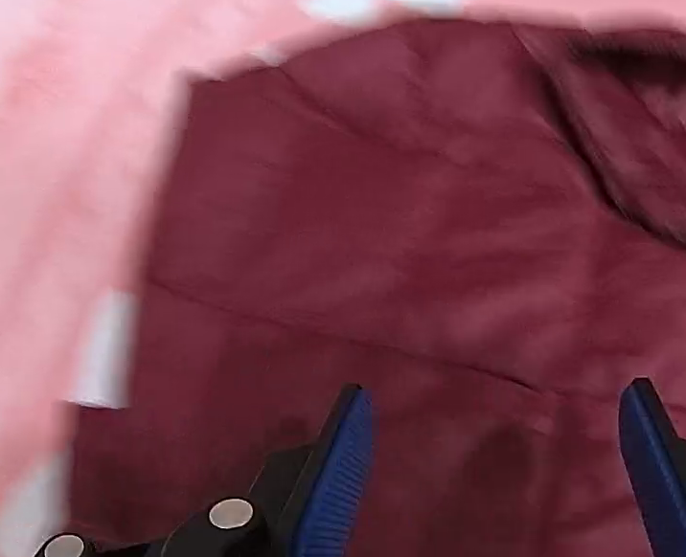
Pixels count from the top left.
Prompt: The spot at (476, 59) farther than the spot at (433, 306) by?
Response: ~4.9 centimeters

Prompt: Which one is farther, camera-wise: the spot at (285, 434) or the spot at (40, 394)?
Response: the spot at (40, 394)

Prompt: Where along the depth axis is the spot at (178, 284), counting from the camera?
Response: ~20.4 centimeters

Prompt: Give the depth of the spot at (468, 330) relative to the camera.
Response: ~19.0 centimeters

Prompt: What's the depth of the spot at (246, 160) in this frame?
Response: ~23.7 centimeters

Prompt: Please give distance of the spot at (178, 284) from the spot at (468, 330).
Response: ~10.1 centimeters

